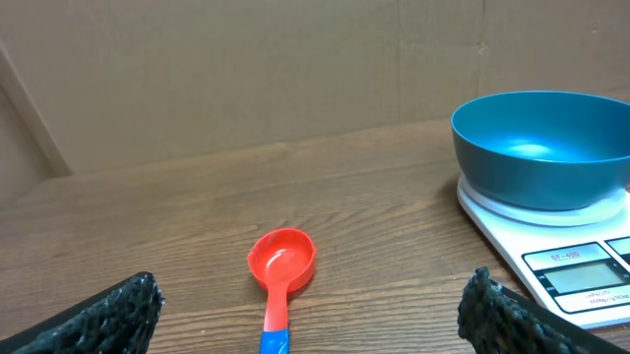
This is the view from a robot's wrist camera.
Question: Report the distance the scoop located at (281,259) lies ahead of the fingertips along the gripper's heading. (in cm) Round it. Reply in plain English.
Answer: The scoop located at (281,259) is 19 cm ahead.

Question: How far must the jaws travel forward to reach the level of the blue bowl located at (541,139)? (in cm) Round it. Reply in plain English.
Answer: That'd be 28 cm.

Question: Is the white scale located at (563,249) less than 39 cm from the gripper's fingertips?
Answer: Yes

Question: What side-to-side motion aligns the claw with the blue bowl located at (541,139)? (in cm) Round it. Reply in plain English.
Answer: 26 cm to the right, more or less.

